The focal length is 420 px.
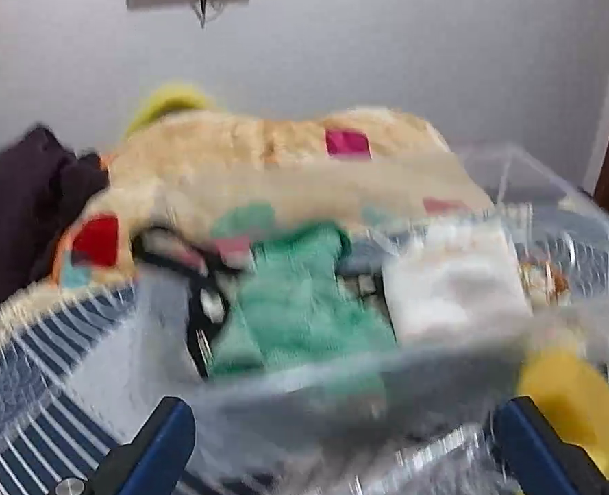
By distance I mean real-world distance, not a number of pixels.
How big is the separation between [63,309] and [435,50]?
64.87 inches

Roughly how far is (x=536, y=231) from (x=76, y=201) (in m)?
0.624

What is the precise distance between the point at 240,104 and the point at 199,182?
1323 mm

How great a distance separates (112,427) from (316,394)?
129 millimetres

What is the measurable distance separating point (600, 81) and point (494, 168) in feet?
7.193

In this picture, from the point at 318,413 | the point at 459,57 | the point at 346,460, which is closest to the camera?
the point at 318,413

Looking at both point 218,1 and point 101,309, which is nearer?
point 101,309

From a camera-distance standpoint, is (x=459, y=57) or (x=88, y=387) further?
(x=459, y=57)

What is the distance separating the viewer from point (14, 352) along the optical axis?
0.798ft

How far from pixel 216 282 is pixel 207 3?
54.31 inches

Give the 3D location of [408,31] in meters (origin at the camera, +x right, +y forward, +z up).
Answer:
(0.380, 1.452, 0.848)

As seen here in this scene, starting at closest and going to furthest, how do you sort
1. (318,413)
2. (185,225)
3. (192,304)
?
1. (318,413)
2. (192,304)
3. (185,225)

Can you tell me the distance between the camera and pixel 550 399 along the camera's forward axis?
0.136 meters

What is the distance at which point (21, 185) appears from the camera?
1.743 ft

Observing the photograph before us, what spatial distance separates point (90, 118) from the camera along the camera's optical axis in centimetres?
134.1

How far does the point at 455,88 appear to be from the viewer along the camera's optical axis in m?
1.620

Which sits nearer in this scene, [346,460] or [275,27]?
[346,460]

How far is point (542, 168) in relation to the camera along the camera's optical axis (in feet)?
0.834

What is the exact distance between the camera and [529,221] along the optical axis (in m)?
0.276

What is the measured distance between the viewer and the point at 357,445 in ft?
0.587

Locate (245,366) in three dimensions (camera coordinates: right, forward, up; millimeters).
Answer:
(-24, 163, -47)

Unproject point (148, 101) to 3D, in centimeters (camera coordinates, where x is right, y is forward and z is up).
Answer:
(-56.2, 137.1, 52.4)

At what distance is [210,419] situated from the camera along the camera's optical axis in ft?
0.456
